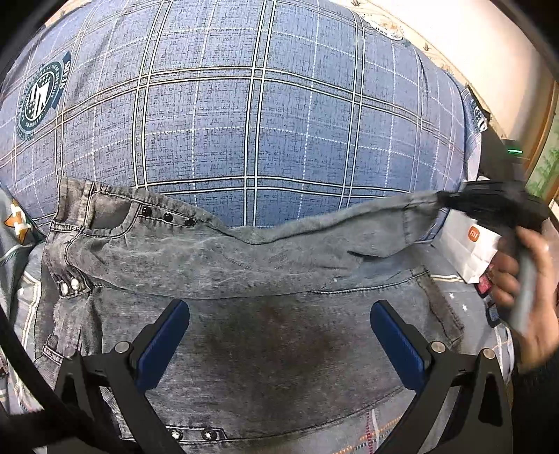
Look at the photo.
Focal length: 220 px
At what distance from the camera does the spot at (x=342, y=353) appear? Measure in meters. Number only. 0.226
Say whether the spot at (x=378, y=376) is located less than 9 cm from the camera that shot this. No
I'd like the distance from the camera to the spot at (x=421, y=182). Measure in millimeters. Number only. 373
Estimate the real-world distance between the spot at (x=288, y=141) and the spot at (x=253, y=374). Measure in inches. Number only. 11.7
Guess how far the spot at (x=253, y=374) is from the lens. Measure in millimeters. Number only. 188
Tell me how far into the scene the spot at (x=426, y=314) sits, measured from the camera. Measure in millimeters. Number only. 291
